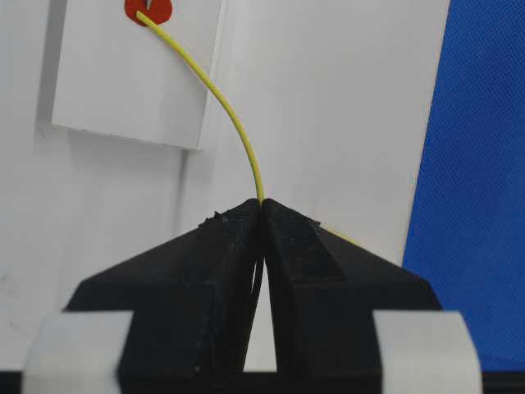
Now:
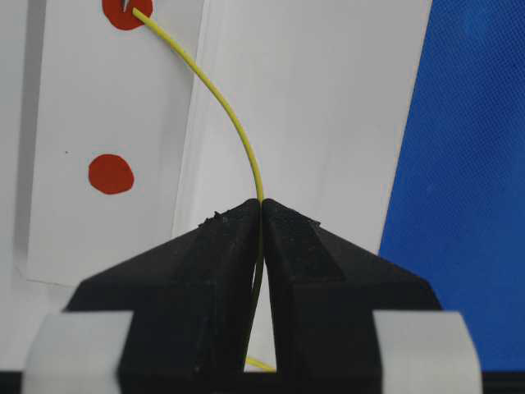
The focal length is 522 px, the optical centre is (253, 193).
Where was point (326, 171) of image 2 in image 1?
[366, 27]
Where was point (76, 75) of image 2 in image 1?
out of view
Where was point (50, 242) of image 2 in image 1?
[80, 78]
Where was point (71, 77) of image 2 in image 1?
out of view
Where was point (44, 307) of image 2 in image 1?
[68, 170]
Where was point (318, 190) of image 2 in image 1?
[359, 48]
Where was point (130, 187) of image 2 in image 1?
[166, 18]
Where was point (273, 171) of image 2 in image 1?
[311, 26]
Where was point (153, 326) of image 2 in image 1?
on the gripper
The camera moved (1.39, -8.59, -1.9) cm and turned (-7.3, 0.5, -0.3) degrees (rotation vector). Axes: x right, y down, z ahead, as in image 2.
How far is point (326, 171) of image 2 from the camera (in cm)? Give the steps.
Same point in image 1: (366, 27)
Lens distortion: small
Without the rotation = (366, 27) rotated by (7.3, -0.5, 0.3) degrees = (368, -49)
Parallax in y = -49 - 171 = -220 px
Pixels from centre = -49 - 193 = -242 px
Depth = (focal length · move down - pixels from centre · move ahead) / parallax = (522 · (-8.59) - (-242) · (-1.9)) / (-220) = (-4483.98 - 459.8) / (-220) = -4943.78 / (-220) = 22.5 cm
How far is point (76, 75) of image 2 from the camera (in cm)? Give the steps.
Same point in image 1: out of view, so can't triangulate
Estimated depth ≈ 19.0 cm
